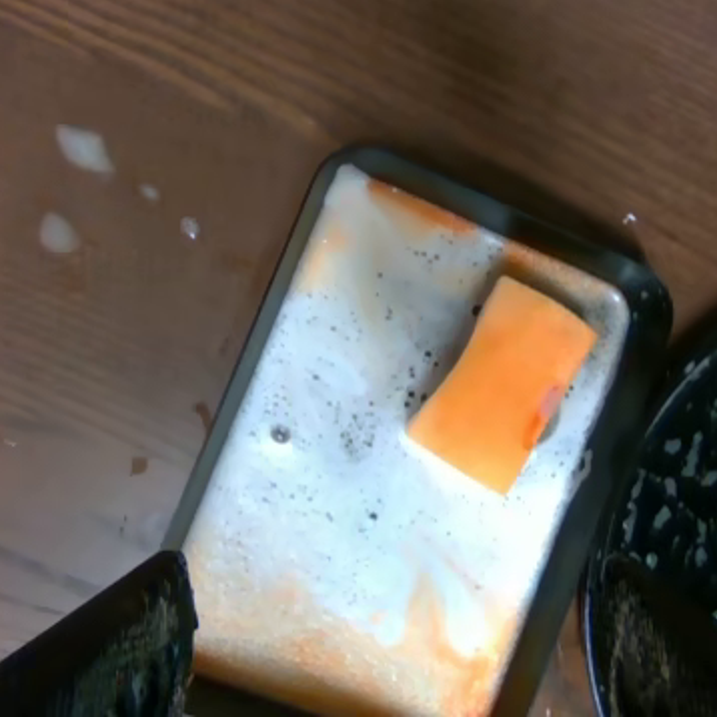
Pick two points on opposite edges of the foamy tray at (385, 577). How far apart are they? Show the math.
Real size: about 19.9 cm
Edges: (229, 387), (591, 534)
Size in the image = sqrt((591 - 229)^2 + (534 - 387)^2) = 391 px
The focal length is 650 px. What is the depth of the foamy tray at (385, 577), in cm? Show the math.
Depth = focal length * real size / size in the image = 650 * 19.9 / 391 = 33.1 cm
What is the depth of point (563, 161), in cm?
35.3
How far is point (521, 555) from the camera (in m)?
0.33
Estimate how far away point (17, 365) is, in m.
0.32
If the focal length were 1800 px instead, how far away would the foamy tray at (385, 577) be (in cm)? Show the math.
Depth = focal length * real size / size in the image = 1800 * 19.9 / 391 = 91.6 cm
